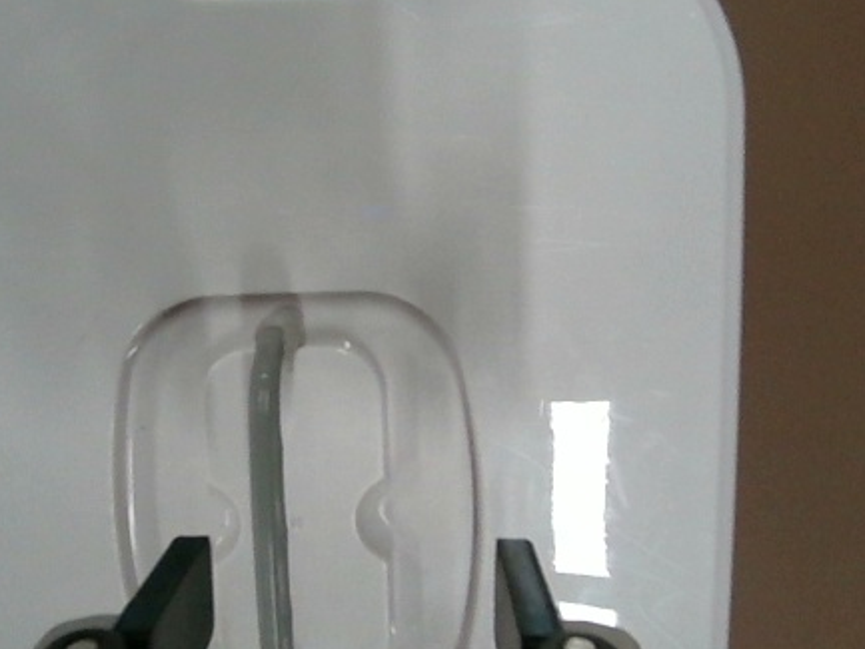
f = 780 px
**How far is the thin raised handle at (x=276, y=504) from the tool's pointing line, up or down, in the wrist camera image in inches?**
0.3 up

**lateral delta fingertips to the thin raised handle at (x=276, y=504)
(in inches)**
0.9 left

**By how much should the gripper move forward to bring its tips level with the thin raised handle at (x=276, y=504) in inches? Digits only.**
1.6

